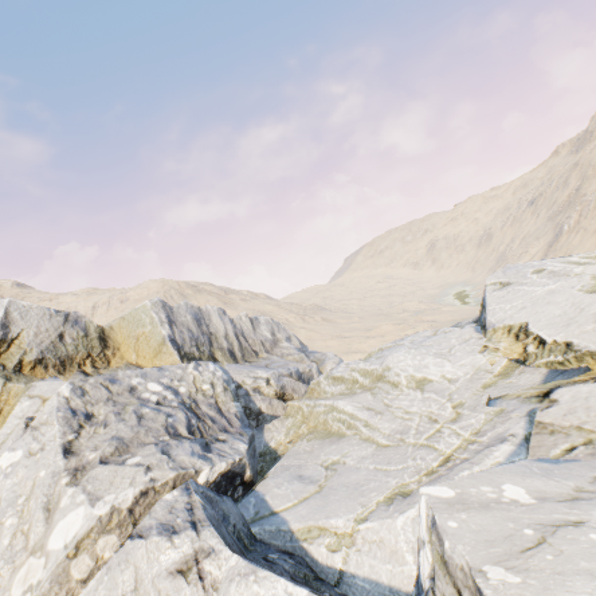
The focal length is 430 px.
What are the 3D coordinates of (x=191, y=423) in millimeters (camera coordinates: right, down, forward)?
(-3103, 3564, 12662)

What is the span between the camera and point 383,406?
40.2 ft

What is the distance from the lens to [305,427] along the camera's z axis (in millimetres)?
15572

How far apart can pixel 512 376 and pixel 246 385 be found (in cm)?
1013

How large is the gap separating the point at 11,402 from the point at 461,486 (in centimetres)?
1681

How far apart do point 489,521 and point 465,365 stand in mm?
7324

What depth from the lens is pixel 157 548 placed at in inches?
261

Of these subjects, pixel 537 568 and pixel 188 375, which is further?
pixel 188 375

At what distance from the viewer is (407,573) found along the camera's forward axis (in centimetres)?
713

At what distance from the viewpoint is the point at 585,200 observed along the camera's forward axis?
2740 inches

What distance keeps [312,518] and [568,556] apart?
5171mm

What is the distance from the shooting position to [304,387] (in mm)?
20027

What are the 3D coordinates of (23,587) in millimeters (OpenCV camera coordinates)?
(-4563, 4750, 7430)

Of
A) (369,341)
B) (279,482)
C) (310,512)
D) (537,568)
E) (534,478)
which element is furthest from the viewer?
(369,341)

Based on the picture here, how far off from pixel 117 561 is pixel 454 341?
10.9 meters

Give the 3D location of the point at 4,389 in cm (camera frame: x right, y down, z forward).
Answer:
(-1127, 348, 1640)

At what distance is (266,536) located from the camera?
29.5 ft

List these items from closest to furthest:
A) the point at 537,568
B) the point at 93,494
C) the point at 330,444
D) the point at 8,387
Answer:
1. the point at 537,568
2. the point at 93,494
3. the point at 330,444
4. the point at 8,387

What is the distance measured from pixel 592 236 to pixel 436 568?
6939 centimetres

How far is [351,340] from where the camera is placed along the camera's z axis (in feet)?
179

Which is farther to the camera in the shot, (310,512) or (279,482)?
(279,482)

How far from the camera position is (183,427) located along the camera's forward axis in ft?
39.7

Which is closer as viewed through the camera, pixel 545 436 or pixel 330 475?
pixel 545 436
